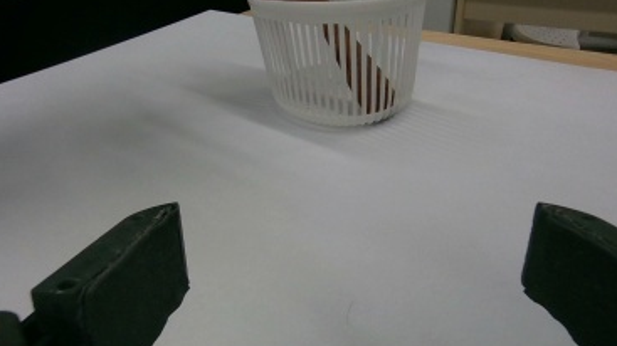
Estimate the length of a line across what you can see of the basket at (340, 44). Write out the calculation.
True size ≈ 11.8 cm
Edges: (264, 58), (416, 58)
Apparent size = 416 − 264 = 152 px
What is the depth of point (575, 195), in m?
0.22
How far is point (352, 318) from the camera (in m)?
0.17
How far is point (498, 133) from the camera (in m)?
0.27
